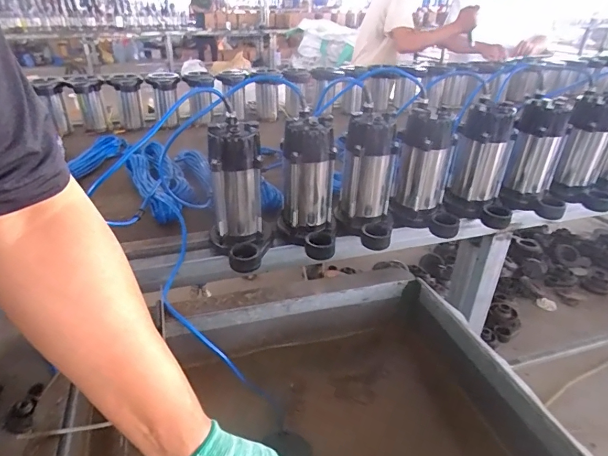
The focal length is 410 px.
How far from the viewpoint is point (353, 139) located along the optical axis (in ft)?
2.496

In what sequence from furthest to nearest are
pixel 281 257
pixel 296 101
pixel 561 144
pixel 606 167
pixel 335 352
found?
1. pixel 296 101
2. pixel 606 167
3. pixel 561 144
4. pixel 281 257
5. pixel 335 352

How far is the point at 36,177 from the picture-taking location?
29.6 cm

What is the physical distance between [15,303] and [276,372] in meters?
0.461

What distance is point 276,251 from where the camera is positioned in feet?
2.648

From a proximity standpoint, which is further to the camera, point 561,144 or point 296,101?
point 296,101

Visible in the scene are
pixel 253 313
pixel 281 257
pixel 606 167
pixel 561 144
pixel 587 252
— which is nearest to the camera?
pixel 253 313

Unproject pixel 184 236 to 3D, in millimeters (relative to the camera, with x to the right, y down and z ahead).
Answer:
(-233, 16, 788)

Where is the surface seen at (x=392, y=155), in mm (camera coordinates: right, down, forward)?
(162, -134, 760)

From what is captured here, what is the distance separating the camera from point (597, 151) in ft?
3.171

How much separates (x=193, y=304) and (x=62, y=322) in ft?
1.065

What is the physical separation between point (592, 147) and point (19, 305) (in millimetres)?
1111

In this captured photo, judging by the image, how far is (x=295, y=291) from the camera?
68.0 centimetres

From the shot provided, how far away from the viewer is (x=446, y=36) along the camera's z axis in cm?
188.1

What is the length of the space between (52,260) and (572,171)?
1.090 metres

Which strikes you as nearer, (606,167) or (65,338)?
(65,338)

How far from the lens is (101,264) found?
33.3 centimetres

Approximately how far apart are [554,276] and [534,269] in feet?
0.272

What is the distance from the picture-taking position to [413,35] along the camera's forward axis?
67.79 inches

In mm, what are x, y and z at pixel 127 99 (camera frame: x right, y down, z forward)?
(-636, -460, 1439)

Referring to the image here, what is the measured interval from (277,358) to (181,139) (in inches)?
41.79

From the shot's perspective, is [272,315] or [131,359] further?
[272,315]

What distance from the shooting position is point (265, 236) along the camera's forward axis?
0.782 m
